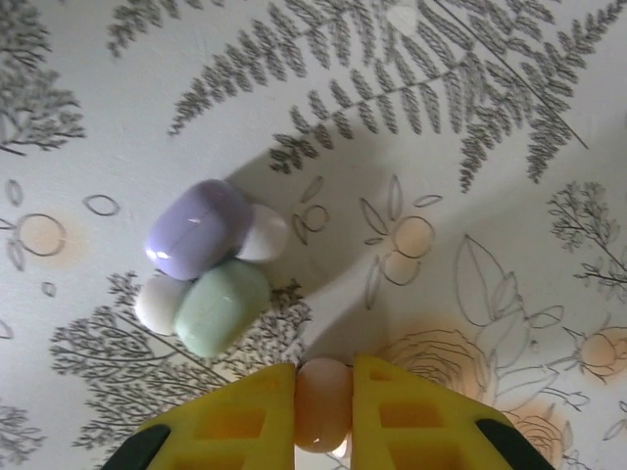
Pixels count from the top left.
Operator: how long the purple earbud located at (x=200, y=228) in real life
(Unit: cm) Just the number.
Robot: 2.1
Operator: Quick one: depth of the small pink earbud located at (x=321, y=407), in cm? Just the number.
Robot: 8.5
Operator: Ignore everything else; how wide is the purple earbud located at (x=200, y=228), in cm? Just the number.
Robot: 1.4
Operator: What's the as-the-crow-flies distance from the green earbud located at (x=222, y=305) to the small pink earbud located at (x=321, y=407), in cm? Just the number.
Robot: 3.3
